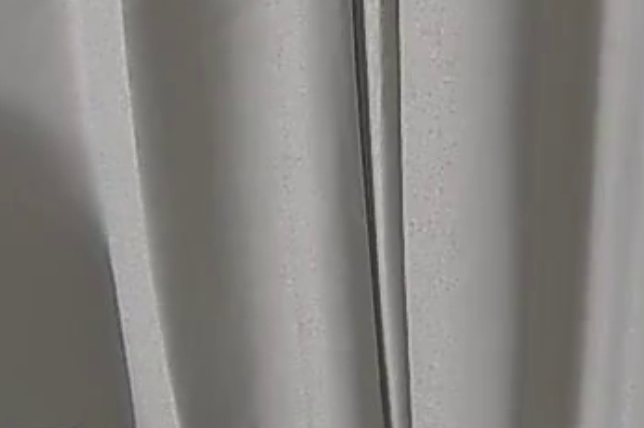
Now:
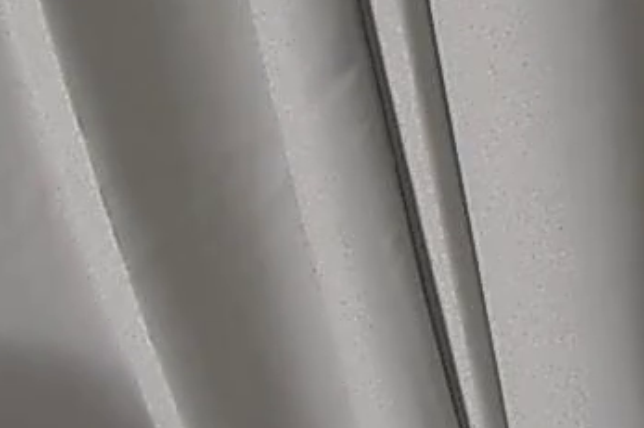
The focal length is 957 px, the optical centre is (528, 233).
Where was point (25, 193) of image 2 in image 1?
out of view
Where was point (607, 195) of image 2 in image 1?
out of view
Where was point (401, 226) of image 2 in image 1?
out of view
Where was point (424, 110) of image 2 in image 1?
out of view
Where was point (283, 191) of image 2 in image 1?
out of view
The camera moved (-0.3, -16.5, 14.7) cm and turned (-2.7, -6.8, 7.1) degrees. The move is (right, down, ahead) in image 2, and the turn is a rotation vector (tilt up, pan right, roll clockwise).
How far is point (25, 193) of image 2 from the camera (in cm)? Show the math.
Match in image 1: out of view, so can't triangulate
Depth by eye ≈ 56.6 cm
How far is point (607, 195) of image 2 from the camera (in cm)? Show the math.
Match in image 1: out of view, so can't triangulate
Depth by eye ≈ 44.3 cm
